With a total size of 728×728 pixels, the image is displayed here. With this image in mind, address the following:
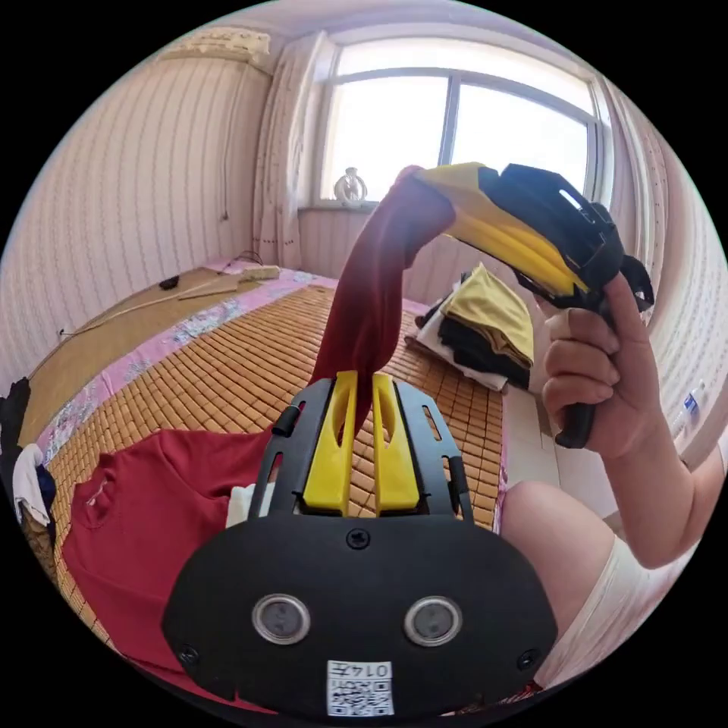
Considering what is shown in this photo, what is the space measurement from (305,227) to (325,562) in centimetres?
183.3

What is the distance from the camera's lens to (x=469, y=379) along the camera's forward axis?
51.9 centimetres

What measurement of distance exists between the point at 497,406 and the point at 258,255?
6.148 ft

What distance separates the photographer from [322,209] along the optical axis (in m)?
1.262

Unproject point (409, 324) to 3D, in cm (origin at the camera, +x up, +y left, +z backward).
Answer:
(16.0, -14.7, -71.2)

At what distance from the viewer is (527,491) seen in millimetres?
276

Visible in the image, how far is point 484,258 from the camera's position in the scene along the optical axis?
1.067 metres

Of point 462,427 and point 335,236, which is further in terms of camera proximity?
point 335,236

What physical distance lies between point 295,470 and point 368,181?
1714 millimetres

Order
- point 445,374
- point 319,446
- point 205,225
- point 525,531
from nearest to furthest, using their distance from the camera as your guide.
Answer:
point 319,446, point 525,531, point 445,374, point 205,225

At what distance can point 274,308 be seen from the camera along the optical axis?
70.3 centimetres

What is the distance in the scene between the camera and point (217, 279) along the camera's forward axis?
900mm

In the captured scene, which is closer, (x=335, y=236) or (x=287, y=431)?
(x=287, y=431)

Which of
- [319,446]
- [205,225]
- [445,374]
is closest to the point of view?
[319,446]

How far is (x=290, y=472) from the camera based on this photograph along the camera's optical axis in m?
0.066

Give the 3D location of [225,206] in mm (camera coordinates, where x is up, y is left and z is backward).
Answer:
(1206, 1030, -1070)

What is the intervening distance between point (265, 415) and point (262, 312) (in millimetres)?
455

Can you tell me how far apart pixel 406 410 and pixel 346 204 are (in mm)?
1561

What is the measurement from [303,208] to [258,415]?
1616mm

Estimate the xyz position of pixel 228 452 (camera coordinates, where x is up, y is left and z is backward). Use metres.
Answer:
(-0.130, 0.222, -0.288)

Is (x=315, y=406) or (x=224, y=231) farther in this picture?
(x=224, y=231)

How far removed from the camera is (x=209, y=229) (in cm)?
106.6

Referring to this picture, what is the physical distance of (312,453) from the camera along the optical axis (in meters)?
0.074
